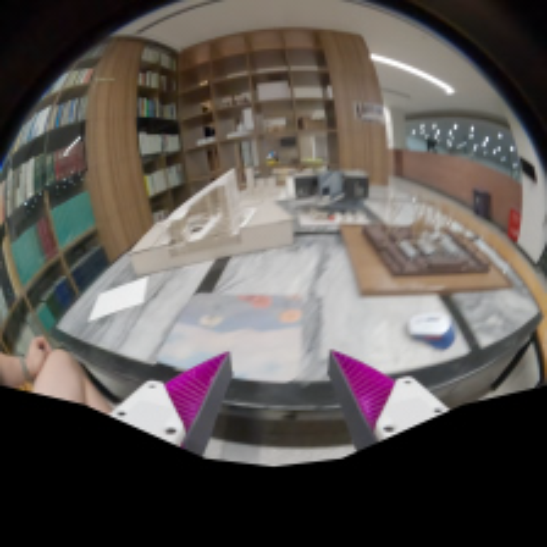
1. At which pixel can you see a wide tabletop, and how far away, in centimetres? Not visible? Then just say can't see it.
(343, 323), 37.3 cm
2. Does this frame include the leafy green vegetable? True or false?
False
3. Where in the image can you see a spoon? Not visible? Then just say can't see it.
can't see it
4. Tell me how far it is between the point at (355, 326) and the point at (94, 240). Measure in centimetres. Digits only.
203.2
